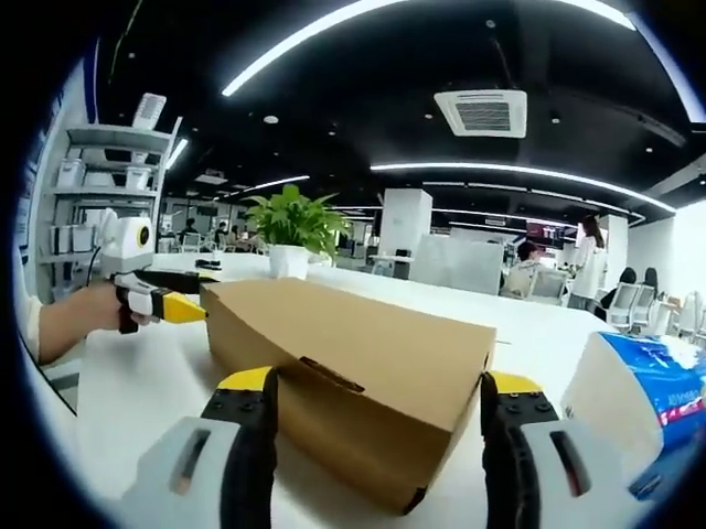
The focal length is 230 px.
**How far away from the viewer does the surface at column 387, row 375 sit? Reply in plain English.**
Looking through the camera, the surface at column 387, row 375 is about 10.2 cm away.

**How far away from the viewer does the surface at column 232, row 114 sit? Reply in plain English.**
Looking through the camera, the surface at column 232, row 114 is about 237.7 cm away.

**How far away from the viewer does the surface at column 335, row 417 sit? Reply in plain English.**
Looking through the camera, the surface at column 335, row 417 is about 9.7 cm away.

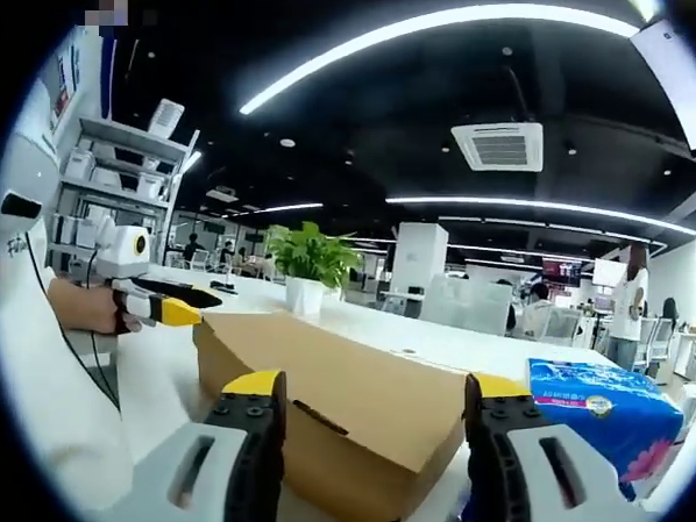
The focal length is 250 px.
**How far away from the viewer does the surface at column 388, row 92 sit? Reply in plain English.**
Looking through the camera, the surface at column 388, row 92 is about 202.7 cm away.

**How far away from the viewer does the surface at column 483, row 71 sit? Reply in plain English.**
Looking through the camera, the surface at column 483, row 71 is about 137.6 cm away.

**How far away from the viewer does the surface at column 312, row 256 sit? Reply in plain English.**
Looking through the camera, the surface at column 312, row 256 is about 85.9 cm away.

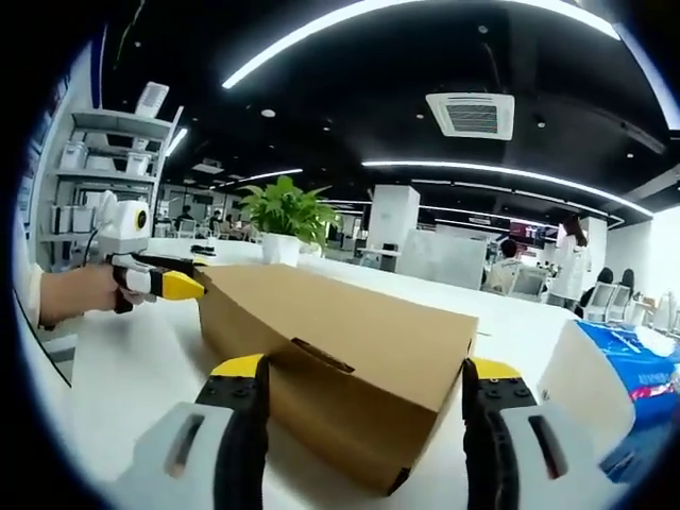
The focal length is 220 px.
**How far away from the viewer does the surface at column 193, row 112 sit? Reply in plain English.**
Looking through the camera, the surface at column 193, row 112 is about 230.0 cm away.

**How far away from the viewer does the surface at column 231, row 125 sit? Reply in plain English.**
Looking through the camera, the surface at column 231, row 125 is about 298.4 cm away.

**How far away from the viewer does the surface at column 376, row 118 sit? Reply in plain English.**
Looking through the camera, the surface at column 376, row 118 is about 275.6 cm away.

